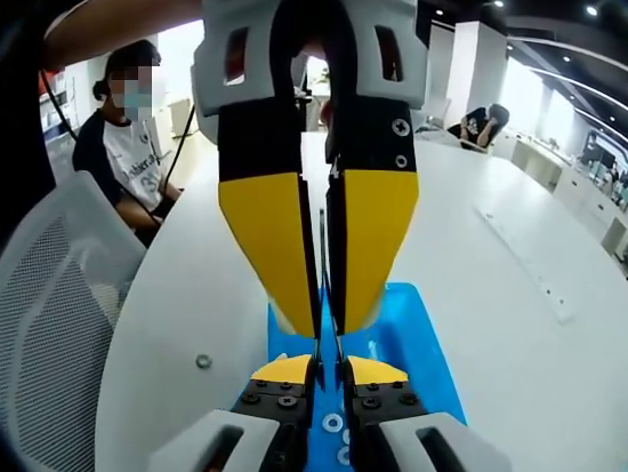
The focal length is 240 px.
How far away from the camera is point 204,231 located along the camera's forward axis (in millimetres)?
326

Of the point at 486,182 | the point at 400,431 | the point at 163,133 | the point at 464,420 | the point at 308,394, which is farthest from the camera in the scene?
the point at 163,133

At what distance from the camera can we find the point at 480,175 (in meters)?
0.573

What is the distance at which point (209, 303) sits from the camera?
232mm

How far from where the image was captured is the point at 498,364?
168 millimetres

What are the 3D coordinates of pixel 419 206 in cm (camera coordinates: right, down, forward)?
(18.6, -5.4, 39.8)

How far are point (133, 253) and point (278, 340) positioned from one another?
25.5 cm

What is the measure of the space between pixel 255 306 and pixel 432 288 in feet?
0.654

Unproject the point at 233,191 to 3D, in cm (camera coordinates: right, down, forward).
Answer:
(-2.0, -1.1, 5.7)

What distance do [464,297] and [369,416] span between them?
24.4 centimetres

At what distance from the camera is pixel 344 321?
6.6 centimetres

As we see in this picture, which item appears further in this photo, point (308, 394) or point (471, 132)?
point (471, 132)

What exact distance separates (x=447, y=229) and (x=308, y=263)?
1.174ft

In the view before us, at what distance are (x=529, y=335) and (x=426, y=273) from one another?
16.6 centimetres

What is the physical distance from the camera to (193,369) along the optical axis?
0.565ft

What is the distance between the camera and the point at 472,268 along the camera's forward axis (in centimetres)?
27.9

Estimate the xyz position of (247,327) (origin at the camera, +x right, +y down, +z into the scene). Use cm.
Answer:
(-6.5, 8.6, 21.2)

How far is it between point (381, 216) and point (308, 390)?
0.219 ft

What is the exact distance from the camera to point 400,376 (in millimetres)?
79

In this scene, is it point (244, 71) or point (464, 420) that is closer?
point (244, 71)

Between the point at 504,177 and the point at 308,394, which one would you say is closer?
the point at 308,394

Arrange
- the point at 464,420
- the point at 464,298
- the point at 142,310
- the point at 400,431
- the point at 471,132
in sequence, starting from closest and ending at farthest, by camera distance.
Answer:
the point at 400,431, the point at 464,420, the point at 142,310, the point at 464,298, the point at 471,132

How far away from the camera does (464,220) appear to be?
37.3 cm
